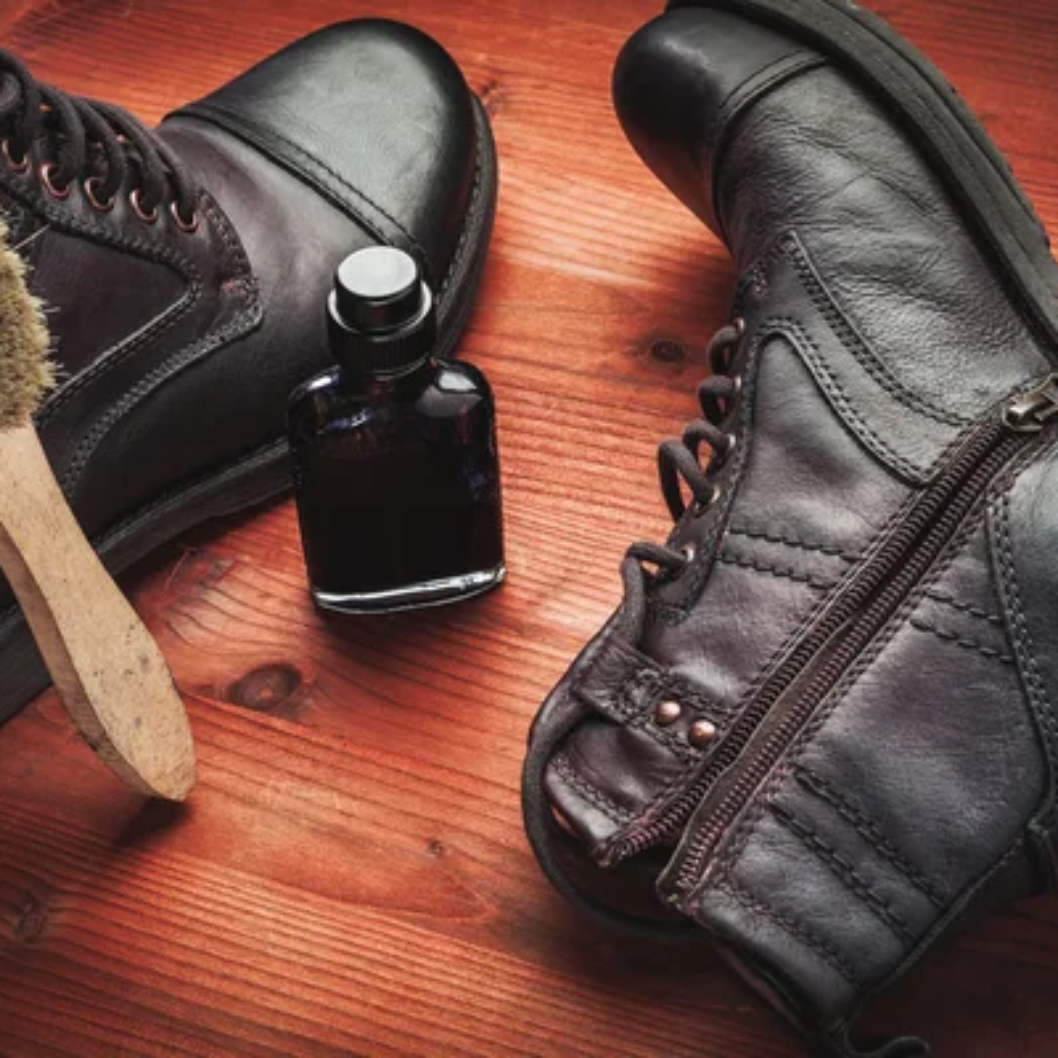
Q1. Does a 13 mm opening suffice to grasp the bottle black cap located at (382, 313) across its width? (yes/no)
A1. No

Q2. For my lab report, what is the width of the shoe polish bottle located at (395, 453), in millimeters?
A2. 53 mm

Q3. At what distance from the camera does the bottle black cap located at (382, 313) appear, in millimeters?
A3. 641 mm

